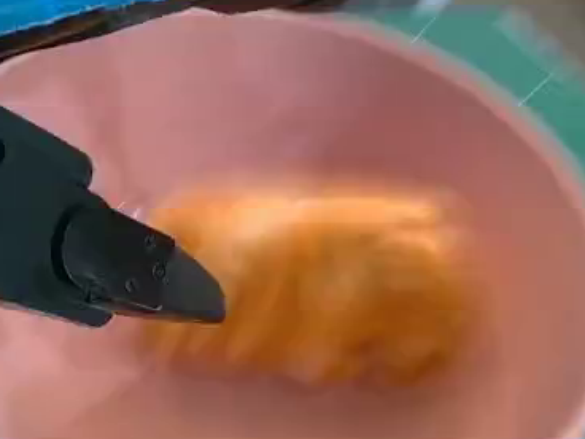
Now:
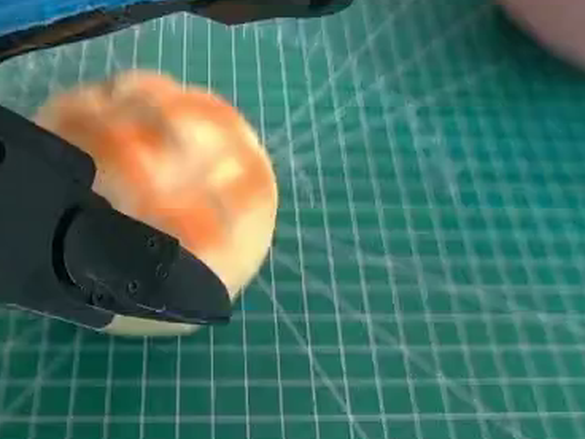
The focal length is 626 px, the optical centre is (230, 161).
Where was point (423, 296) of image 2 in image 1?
out of view
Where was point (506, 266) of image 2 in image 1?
out of view
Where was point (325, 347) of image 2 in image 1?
out of view
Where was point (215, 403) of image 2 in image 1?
out of view
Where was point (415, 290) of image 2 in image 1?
out of view
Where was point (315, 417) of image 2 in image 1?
out of view
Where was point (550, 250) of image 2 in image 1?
out of view
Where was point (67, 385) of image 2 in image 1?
out of view
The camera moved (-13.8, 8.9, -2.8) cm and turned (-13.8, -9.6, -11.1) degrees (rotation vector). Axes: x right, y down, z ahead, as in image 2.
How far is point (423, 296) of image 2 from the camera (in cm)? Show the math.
Match in image 1: out of view, so can't triangulate
Depth ≈ 19.5 cm
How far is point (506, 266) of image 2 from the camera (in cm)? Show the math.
Match in image 1: out of view, so can't triangulate
Depth ≈ 20.4 cm
